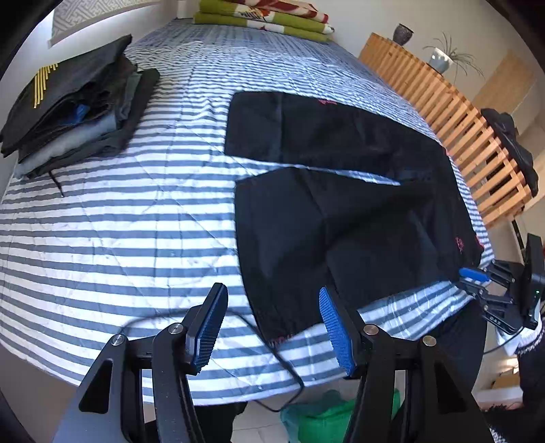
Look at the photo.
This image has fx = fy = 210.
[request] The point at (x=313, y=164) is how far from the camera? Tell me briefly.
[reply] Around 0.323 meters.
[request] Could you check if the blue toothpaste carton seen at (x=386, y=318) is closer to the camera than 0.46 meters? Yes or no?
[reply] I can't see the blue toothpaste carton here.
[request] At what distance from the camera does the striped bed seen at (x=119, y=222) appear? Tell me briefly.
[reply] Approximately 0.207 meters.
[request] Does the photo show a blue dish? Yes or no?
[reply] No.
[request] Range to the point at (x=211, y=89)? Tell me briefly.
[reply] Looks like 0.354 meters.
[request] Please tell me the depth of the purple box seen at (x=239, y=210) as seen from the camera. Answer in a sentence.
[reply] I can't find the purple box in this picture.
